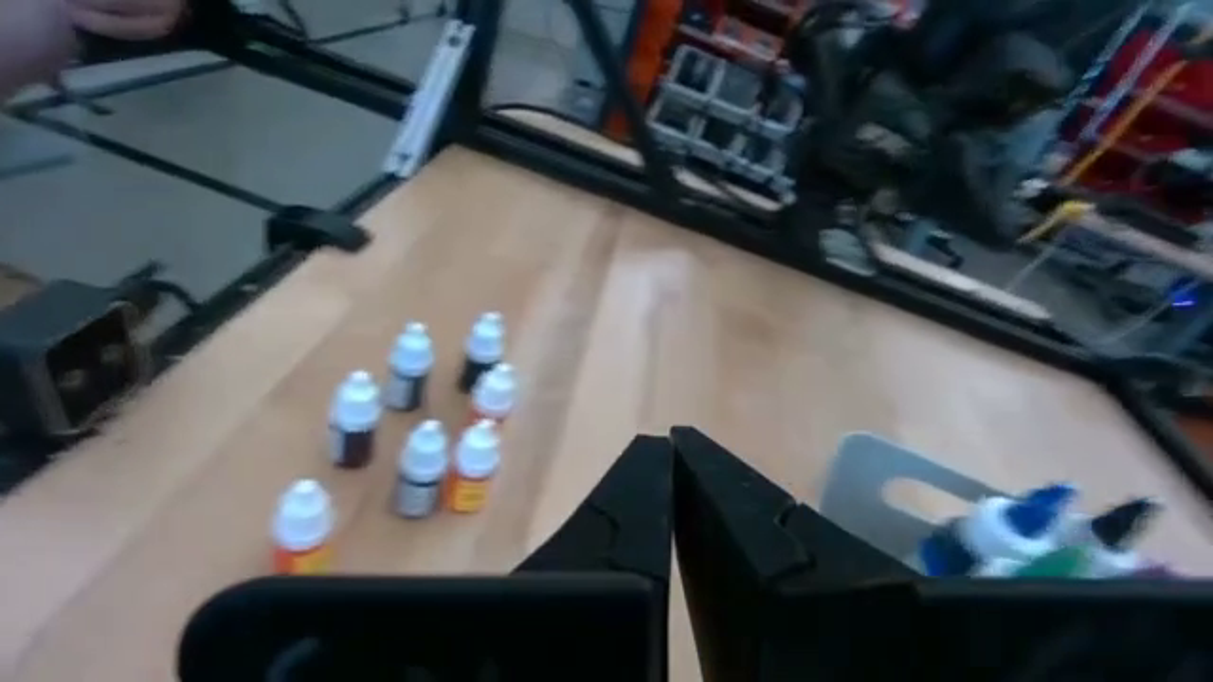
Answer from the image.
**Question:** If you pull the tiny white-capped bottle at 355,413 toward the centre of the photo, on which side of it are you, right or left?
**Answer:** Right.

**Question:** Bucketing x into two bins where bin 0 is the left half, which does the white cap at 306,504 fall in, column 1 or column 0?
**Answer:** Column 0.

